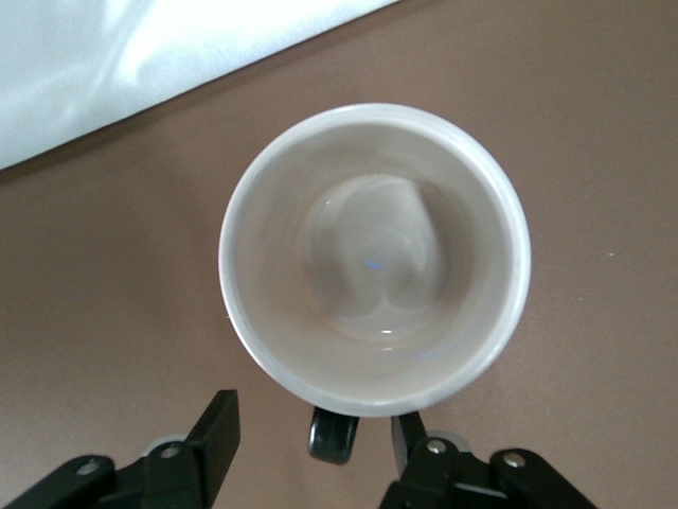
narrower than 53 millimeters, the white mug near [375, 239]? No.
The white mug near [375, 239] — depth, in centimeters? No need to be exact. 20 centimeters.
